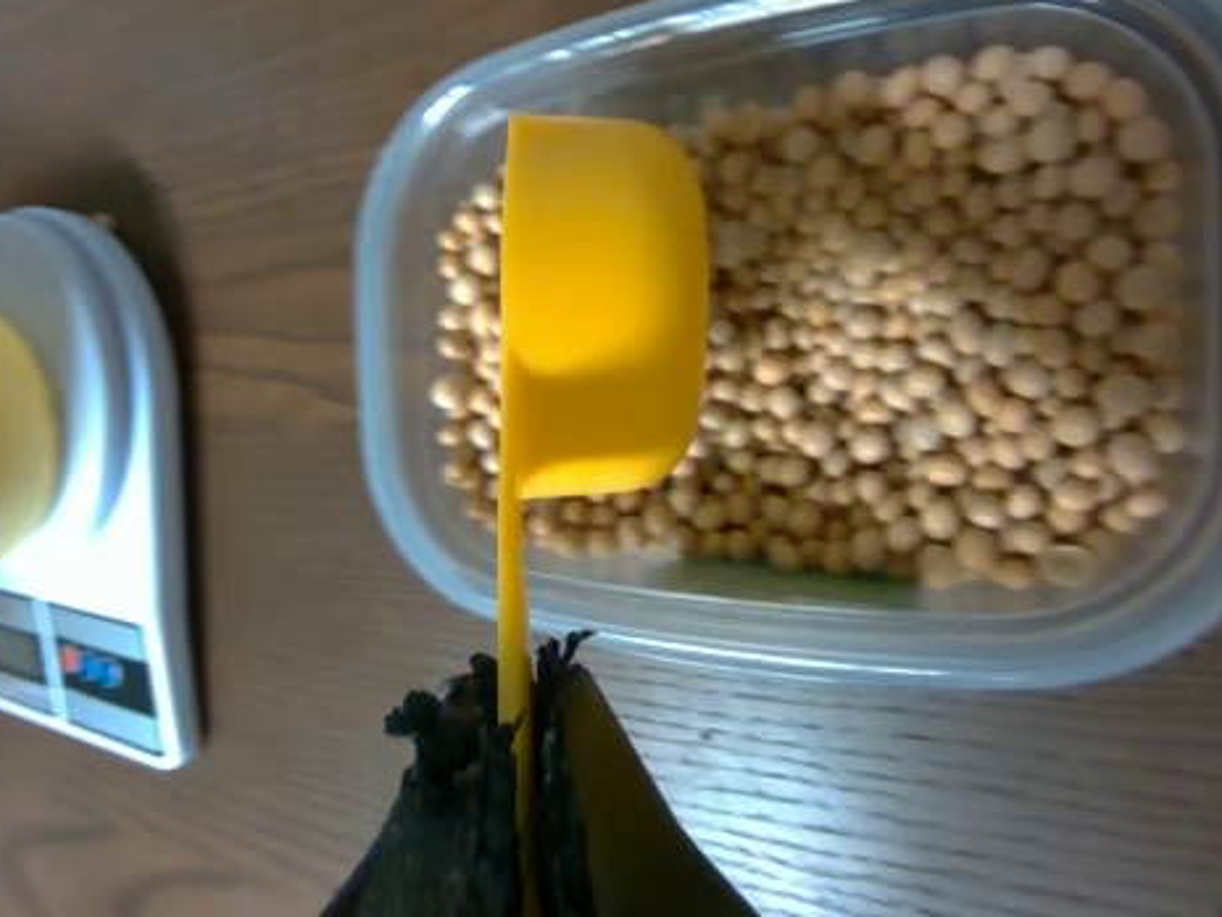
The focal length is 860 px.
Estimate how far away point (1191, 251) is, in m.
0.13
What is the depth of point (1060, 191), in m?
0.14
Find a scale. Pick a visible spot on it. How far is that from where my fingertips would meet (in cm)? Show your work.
Where the fingertips would meet: at (498, 752), depth ~ 9.5 cm
Scale: at (67, 615), depth ~ 34.9 cm
Ahead = object depth - fingertip depth = 34.9 - 9.5 = 25.4 cm
Right of the fingertips ~ -17.8 cm
Down from the fingertips ~ 3.8 cm
Distance = sqrt(ahead**2 + right**2 + down**2) = sqrt(25.4**2 + (-17.8)**2 + 3.8**2) = 31.2 cm
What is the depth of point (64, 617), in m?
0.35
